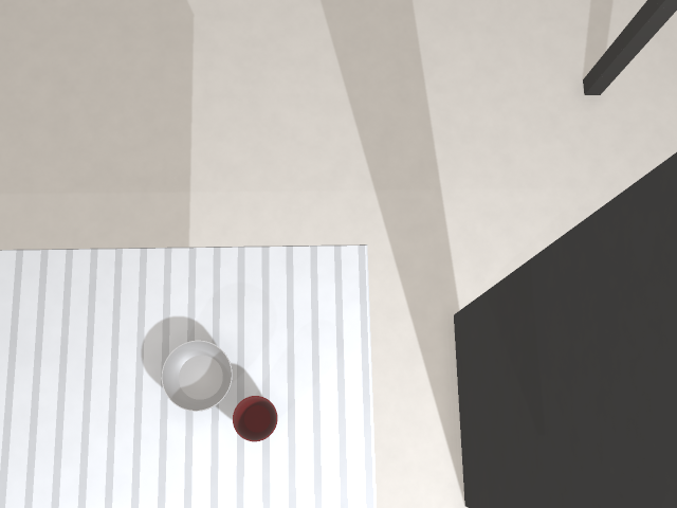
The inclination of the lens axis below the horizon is 77°.
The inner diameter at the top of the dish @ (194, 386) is 104 mm.
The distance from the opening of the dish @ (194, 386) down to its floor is 43 mm.
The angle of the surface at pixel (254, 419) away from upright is 90°.
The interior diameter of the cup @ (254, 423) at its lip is 63 mm.
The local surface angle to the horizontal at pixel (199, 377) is 0°.
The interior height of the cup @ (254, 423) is 58 mm.
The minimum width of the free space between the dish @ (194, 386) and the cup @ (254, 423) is 25 mm.
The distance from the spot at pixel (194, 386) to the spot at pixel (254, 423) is 111 mm.
